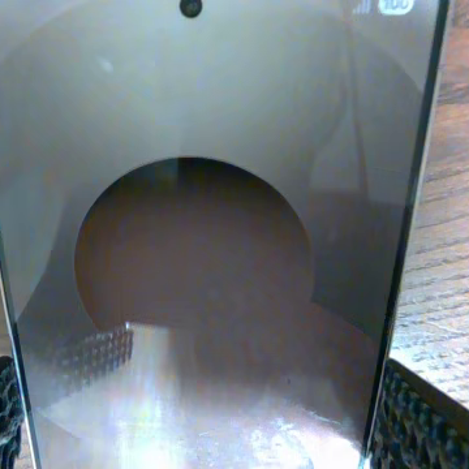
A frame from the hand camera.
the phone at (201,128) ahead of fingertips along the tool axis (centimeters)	1.3
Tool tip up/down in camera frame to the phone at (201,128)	up
